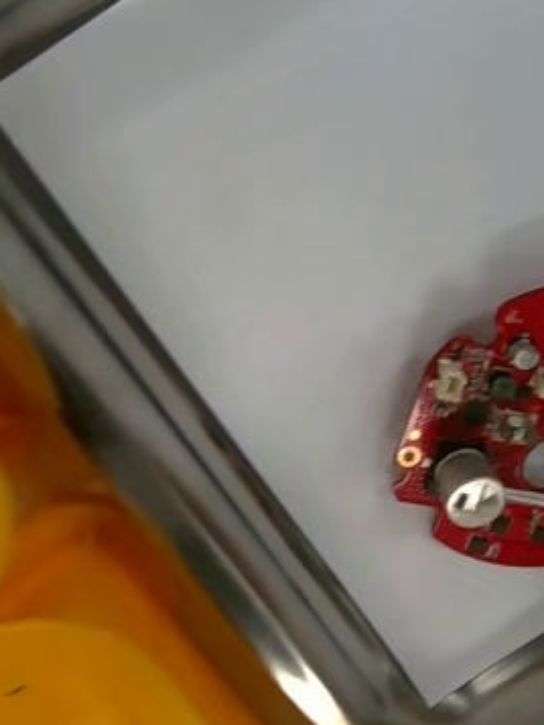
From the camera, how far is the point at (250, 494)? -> 216 millimeters
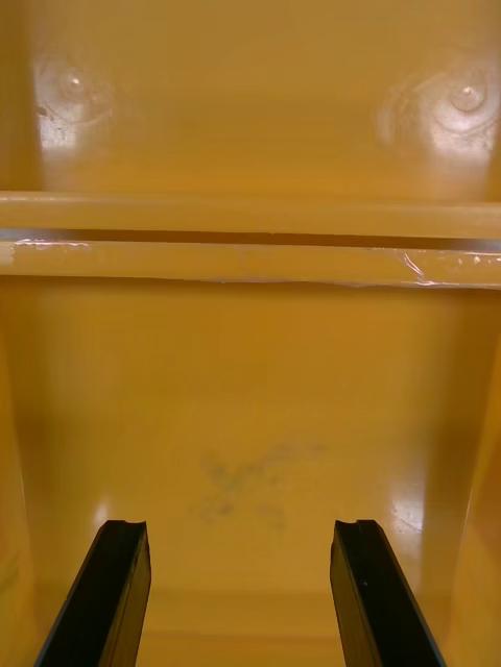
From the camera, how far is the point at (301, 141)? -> 220 millimeters
